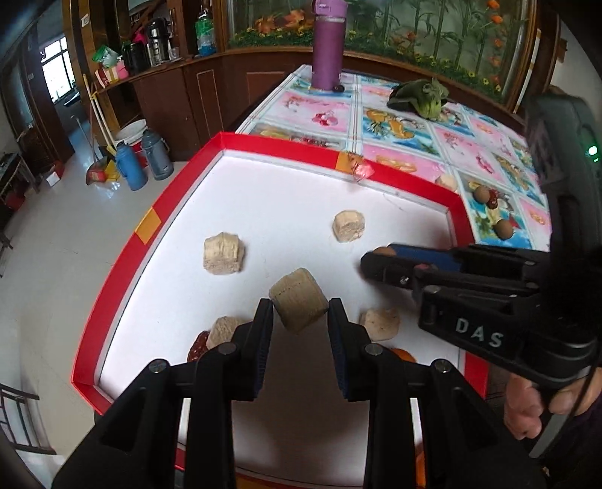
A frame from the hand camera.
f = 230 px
measured depth of the point at [400, 327] ... 14.1 centimeters.
front-most of the point at [140, 289], the point at [445, 330] ... The point at [445, 330].
range to the point at [154, 207] ... 15.1 centimeters.
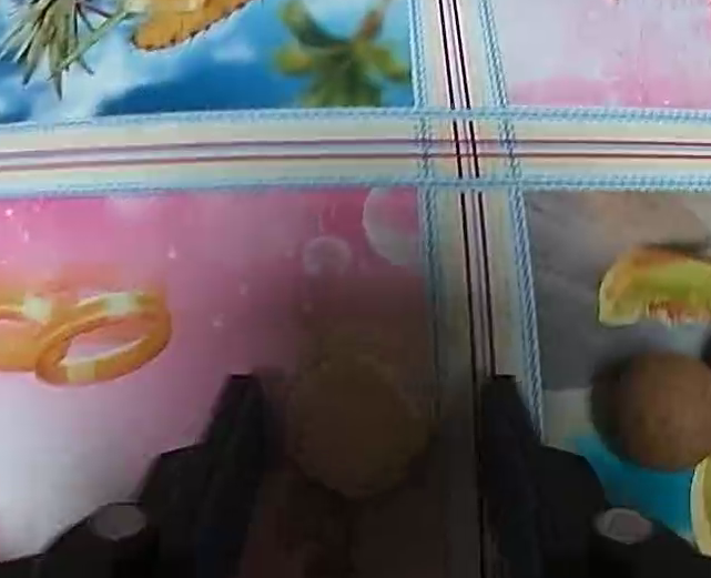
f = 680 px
measured depth of the point at [0, 547] ... 11.6 centimeters.
front-most of the point at [467, 447], the point at [626, 142] ... The point at [467, 447].
range to the point at [420, 279] ... 13.6 centimeters.
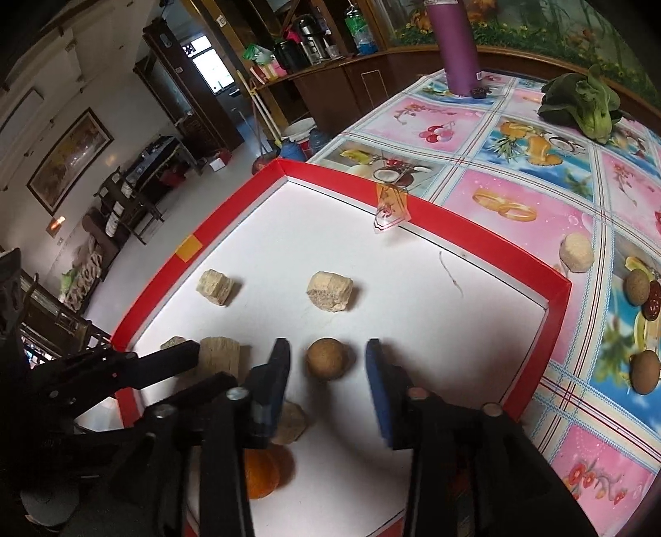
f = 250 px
measured depth of the point at [399, 342] ... 12.6 centimeters.
front-most of the point at [476, 338], the point at [183, 161] ... The point at [476, 338].
range to the point at [441, 359] ... 11.3 centimeters.
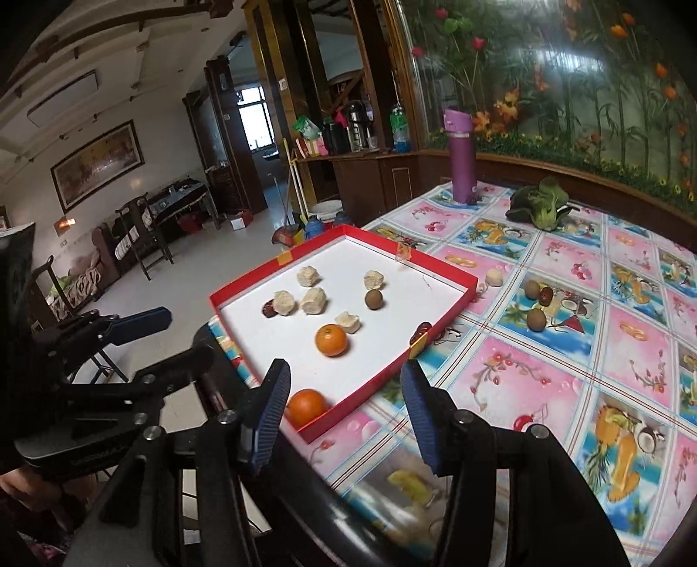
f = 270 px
measured depth of the point at [541, 250] ... 35.6 centimeters.
front-most of the point at [382, 340], the point at [262, 137] ... The point at [382, 340].
range to the point at [173, 179] ... 373.8 centimeters.
